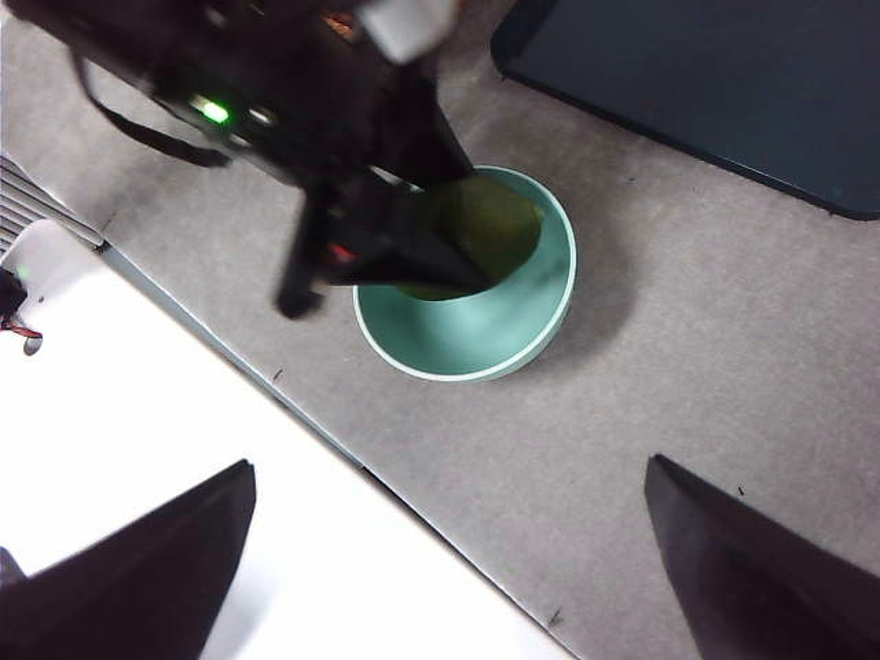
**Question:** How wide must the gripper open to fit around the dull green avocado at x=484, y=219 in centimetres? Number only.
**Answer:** 5.3

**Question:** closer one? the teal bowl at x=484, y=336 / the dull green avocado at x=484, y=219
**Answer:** dull green avocado

